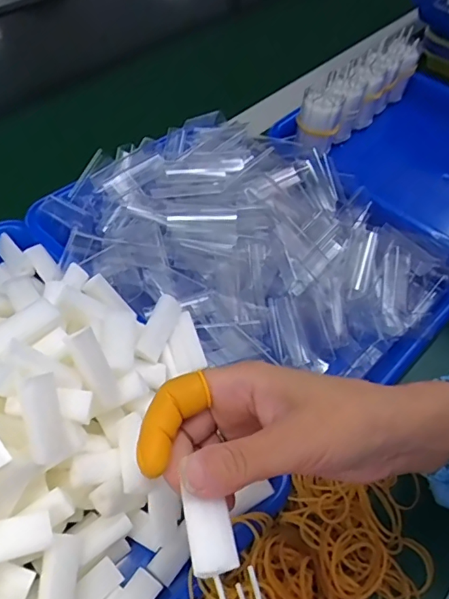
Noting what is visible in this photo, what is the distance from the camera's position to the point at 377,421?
229mm

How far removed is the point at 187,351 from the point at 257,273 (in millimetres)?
90

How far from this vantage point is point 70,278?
363 millimetres

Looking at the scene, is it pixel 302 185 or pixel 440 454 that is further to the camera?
pixel 302 185

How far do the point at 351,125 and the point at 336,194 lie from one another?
0.491 ft

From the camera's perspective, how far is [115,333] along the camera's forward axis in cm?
32.6

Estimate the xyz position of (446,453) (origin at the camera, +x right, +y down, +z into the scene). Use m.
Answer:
(0.115, 0.080, 0.261)

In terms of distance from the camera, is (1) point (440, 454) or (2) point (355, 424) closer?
(2) point (355, 424)

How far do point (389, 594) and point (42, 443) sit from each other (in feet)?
0.796

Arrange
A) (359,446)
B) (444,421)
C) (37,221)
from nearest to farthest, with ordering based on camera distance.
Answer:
(359,446) → (444,421) → (37,221)

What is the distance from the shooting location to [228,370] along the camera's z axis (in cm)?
25.0

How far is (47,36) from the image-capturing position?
2.094 meters

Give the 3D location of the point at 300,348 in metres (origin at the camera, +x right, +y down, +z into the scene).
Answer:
(0.060, 0.039, 0.397)

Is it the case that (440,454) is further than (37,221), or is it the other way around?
(37,221)

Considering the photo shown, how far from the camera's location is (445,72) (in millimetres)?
786

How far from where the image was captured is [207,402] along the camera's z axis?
0.806 feet

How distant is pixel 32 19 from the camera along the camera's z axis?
2.000 meters

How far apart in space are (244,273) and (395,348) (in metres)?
0.149

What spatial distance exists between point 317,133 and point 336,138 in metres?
0.056

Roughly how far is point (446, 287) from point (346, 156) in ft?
0.647

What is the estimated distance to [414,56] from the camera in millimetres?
608

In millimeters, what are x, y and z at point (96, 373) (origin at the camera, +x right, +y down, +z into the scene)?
(-75, 43, 287)

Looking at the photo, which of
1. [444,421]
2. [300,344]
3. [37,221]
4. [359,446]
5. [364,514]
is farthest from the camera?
[37,221]
